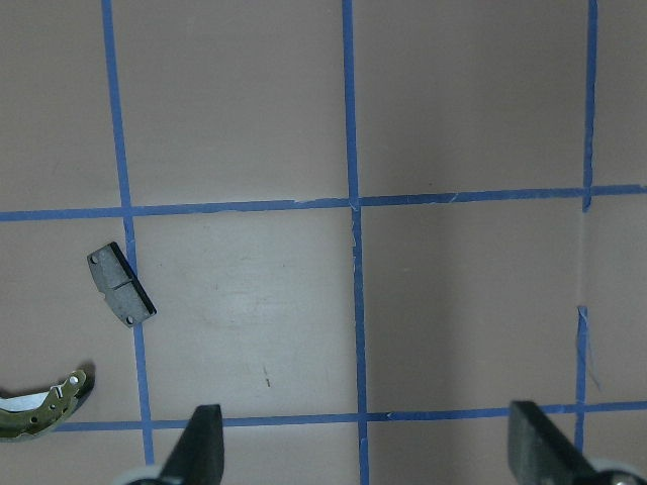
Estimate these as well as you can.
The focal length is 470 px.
viewer distance to pixel (534, 23): 45.6 centimetres.
estimated depth of pixel (180, 18): 45.5 centimetres.
camera depth of pixel (376, 410): 53.3 centimetres.
